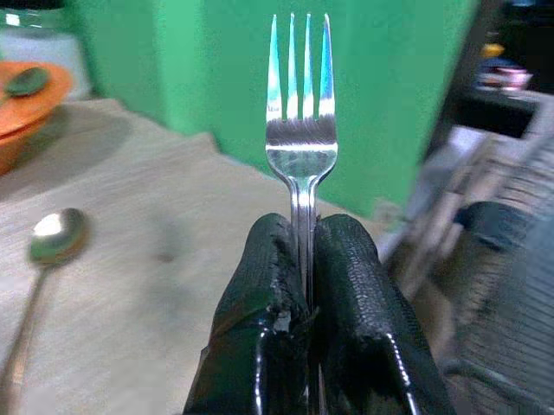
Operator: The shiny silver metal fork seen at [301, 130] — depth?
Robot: 4.6in
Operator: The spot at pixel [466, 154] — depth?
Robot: 20.1in
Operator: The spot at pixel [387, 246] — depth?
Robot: 11.5in
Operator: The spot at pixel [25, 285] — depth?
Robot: 8.9in
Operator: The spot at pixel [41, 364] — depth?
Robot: 7.3in
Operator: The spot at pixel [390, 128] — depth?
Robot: 10.4in
